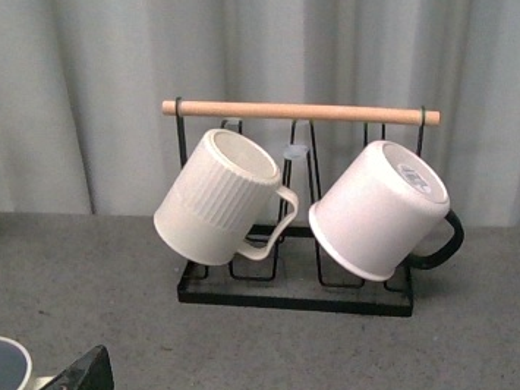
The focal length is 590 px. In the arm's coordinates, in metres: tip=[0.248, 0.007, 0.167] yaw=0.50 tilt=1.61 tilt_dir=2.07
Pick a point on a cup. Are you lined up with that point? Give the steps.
Cup: pixel (230, 178)
Spot straight below the gripper: below the image
Error right in the image ≈ -0.062 m
Error up in the image ≈ 0.363 m
Image right, in the arm's axes = (cos(yaw), sin(yaw)) = (cos(0.50), sin(0.50)) = (0.878, 0.479)
Image up, in the arm's axes = (-sin(yaw), cos(yaw)) = (-0.479, 0.878)
Move = error right · image right + error up · image up = -0.062 · (0.878, 0.479) + 0.363 · (-0.479, 0.878) = (-0.228, 0.289) m
Target = tip + move = (0.248, 0.007) + (-0.228, 0.289) = (0.020, 0.296) m
Distance to move = √((-0.228)² + 0.289²) = 0.368 m
Lined up (within 0.02 m)? 0.368 ≥ 0.02, so no
